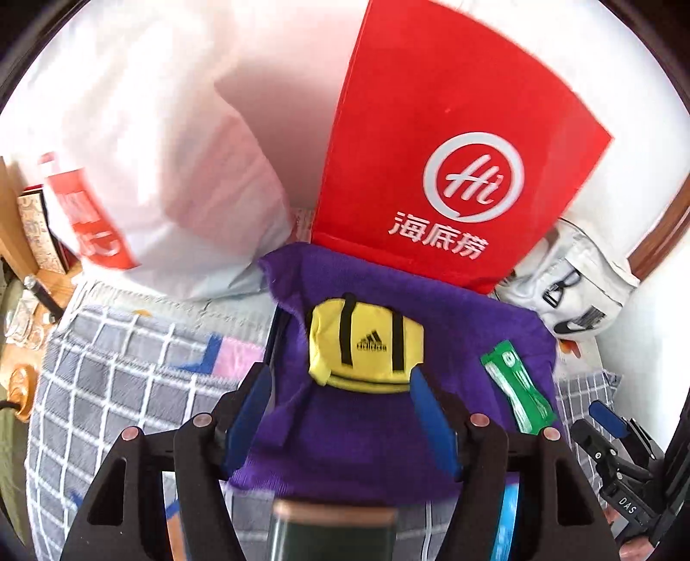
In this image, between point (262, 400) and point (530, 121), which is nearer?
point (262, 400)

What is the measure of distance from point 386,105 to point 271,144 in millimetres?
158

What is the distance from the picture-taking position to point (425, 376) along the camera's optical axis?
0.101 m

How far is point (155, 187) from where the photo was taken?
3.79 inches

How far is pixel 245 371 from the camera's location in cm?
21.0

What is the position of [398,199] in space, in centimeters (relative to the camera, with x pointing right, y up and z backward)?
(4.7, 8.2, -20.0)

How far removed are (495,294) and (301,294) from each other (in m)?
0.282

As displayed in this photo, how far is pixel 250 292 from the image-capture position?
0.251 m

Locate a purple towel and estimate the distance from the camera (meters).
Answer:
[453, 327], 0.279 meters

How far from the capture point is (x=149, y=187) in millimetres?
96

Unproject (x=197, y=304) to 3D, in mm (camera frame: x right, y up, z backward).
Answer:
(-138, -4, -228)

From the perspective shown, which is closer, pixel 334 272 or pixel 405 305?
pixel 334 272

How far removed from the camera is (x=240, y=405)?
81 millimetres

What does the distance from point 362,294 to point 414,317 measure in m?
0.063

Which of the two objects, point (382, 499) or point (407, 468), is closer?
point (382, 499)

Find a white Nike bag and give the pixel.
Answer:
[569,284]

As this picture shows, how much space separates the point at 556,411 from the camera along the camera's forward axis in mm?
222

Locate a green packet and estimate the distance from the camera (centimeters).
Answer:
(515, 391), 24.5 centimeters

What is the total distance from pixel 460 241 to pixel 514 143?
0.109 m

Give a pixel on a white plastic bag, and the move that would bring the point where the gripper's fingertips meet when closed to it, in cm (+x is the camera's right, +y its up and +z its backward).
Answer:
[164,172], offset (-8.3, 9.5, 3.6)

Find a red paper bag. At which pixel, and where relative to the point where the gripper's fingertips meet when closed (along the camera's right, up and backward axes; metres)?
(453, 142), offset (0.079, 0.145, -0.019)

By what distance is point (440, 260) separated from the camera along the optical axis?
251mm
